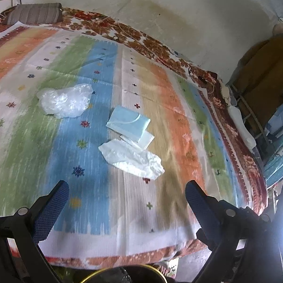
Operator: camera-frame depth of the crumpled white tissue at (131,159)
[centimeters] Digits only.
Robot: 29.3
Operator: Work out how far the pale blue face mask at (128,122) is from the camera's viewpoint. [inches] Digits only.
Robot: 12.9
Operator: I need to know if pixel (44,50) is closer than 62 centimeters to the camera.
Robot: Yes.
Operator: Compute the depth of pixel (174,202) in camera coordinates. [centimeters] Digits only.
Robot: 30.9
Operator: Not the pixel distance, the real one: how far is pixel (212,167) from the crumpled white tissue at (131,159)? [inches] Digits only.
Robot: 13.8
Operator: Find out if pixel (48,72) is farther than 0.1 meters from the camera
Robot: Yes.
